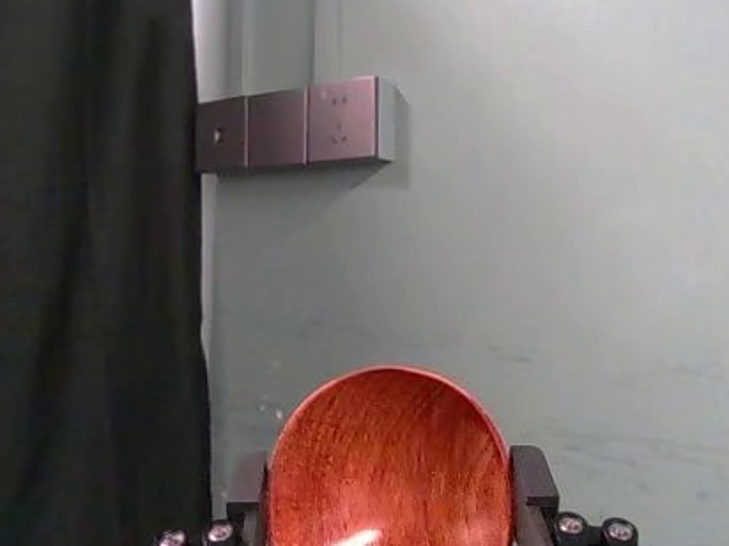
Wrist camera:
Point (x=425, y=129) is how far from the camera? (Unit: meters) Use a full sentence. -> From the lens, point (x=425, y=129) is about 0.722 meters away.
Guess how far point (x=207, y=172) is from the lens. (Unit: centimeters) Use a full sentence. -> In this image, the depth of point (x=207, y=172) is roughly 85.0 centimeters.
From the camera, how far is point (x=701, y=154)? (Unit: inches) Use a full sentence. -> The distance from the camera to point (x=701, y=154) is 23.1 inches.
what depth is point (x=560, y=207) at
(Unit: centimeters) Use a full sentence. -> From the viewpoint of this photo, point (x=560, y=207) is 65.1 centimeters away.
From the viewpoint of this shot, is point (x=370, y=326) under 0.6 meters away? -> no
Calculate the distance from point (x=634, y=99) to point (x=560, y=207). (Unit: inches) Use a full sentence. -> The direct distance between point (x=634, y=99) and point (x=560, y=207) works out to 4.5 inches.
